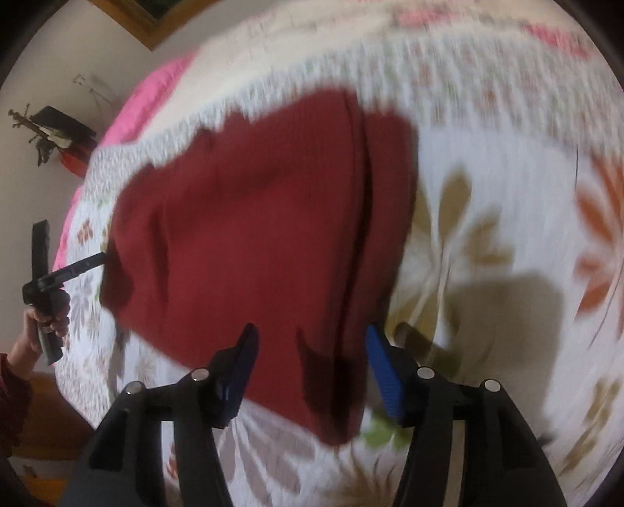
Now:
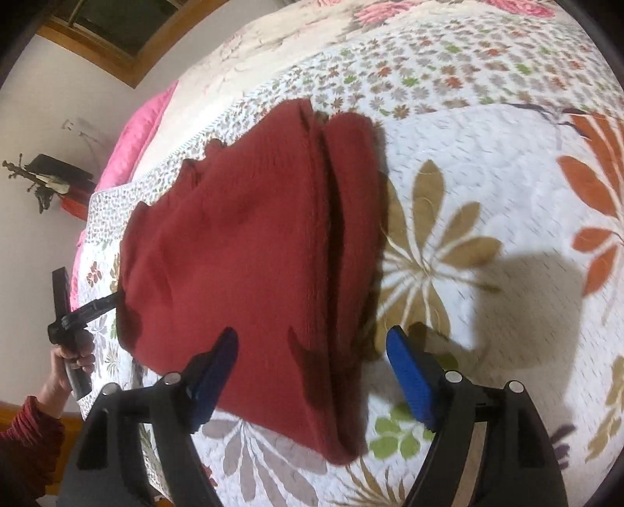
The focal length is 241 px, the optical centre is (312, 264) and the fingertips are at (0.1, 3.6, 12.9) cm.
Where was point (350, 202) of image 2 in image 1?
[381, 197]
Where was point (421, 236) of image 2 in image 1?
[442, 239]
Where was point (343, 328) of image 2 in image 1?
[358, 318]
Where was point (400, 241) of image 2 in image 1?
[422, 242]
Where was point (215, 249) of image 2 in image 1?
[227, 222]
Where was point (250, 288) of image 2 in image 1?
[262, 267]
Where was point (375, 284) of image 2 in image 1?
[392, 279]
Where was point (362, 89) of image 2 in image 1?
[401, 90]
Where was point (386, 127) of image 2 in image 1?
[422, 131]
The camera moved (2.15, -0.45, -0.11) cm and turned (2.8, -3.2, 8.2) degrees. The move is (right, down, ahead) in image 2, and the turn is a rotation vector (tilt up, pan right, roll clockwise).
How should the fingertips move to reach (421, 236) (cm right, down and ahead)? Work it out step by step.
Match in image 1: (442, 239)
Lens distortion: too large to triangulate
Estimated depth ≈ 12.7 cm
Right of the camera ≈ 6.2 cm
Down from the camera ≈ -1.6 cm
Offset = (right, down, depth) - fingertips = (6.2, -1.6, 12.7) - (0.1, 3.6, 12.9) = (6.1, -5.2, -0.2) cm
Between the fingers? no
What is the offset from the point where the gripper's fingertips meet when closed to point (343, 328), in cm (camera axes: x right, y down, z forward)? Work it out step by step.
Match in image 1: (358, 318)
Lens distortion: small
Without the rotation = (358, 318) rotated by (-2.8, 3.2, -8.2) degrees = (381, 323)
Shift in x = 381 - 343 = 38 px
Pixels from centre = 381 - 312 = 69 px
Depth = (focal length × move right - pixels from centre × move ahead) / shift = (241 × 2.15 - 69 × (-0.11)) / 38 = (518.15 - (-7.59)) / 38 = 525.74 / 38 = 13.8 cm
Right of the camera = (x - centre x) × depth / focal length = (343 - 312) × 13.8 / 241 = 1.8 cm
Down from the camera = (y - centre y) × depth / focal length = (328 - 264) × 13.8 / 241 = 3.7 cm
Offset = (right, down, depth) - fingertips = (1.8, 3.7, 13.8) - (0.1, 3.6, 12.9) = (1.7, 0.1, 0.9) cm
Between the fingers? maybe
